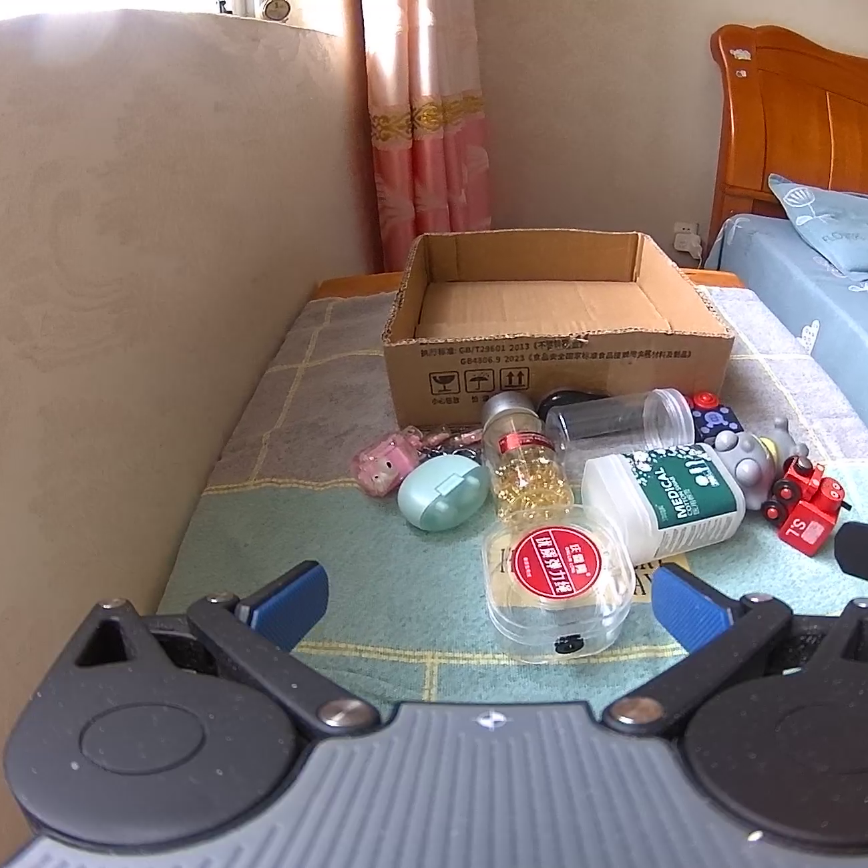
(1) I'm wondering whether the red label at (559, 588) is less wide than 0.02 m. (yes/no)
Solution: no
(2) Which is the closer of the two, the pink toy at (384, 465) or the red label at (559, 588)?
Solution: the red label
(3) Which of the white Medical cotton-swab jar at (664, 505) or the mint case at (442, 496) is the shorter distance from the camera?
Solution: the white Medical cotton-swab jar
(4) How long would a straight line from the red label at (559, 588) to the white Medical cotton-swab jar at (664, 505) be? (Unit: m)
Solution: 0.08 m
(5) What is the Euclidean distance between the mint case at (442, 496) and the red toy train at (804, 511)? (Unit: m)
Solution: 0.22 m
